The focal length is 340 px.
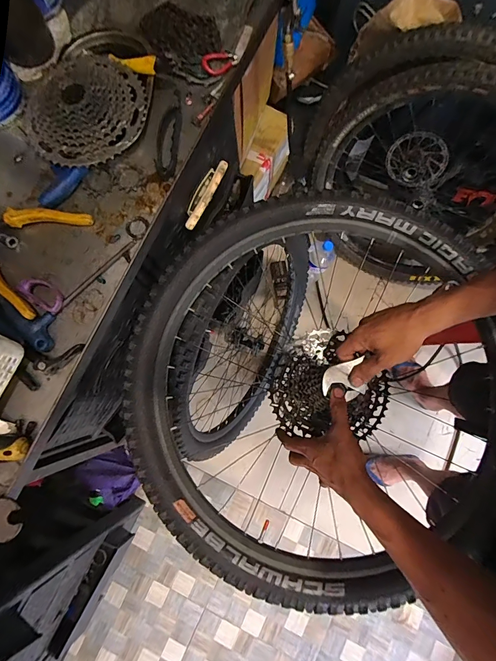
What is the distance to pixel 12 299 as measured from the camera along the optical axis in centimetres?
44.9

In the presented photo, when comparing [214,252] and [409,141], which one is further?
[409,141]

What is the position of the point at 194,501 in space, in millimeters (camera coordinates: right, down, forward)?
(-89, 284, 567)

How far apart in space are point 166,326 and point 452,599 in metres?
0.504

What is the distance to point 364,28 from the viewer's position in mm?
930

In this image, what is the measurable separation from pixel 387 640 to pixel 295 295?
1.195 meters

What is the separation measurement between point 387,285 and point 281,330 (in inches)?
18.54

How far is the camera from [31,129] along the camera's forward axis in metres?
0.487

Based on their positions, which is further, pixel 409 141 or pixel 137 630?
pixel 137 630

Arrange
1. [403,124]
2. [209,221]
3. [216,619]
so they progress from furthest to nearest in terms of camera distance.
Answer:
[216,619], [403,124], [209,221]

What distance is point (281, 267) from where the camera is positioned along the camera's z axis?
127.2 centimetres

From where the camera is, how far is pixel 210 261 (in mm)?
605

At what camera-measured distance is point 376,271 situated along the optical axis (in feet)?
4.289

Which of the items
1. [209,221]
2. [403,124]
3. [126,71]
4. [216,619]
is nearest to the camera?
[126,71]

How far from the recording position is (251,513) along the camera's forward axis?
119.1 cm

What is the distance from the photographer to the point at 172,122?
0.498 metres

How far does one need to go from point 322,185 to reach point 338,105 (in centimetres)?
22.1

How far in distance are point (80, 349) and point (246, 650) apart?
126.9 cm

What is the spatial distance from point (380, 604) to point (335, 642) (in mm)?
860

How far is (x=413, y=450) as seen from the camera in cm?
121.8

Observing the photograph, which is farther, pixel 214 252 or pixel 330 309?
pixel 330 309

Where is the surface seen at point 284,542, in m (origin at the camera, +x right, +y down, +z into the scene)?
(0.123, 0.724, 1.164)

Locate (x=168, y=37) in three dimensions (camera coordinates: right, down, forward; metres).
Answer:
(-0.124, -0.457, 0.534)
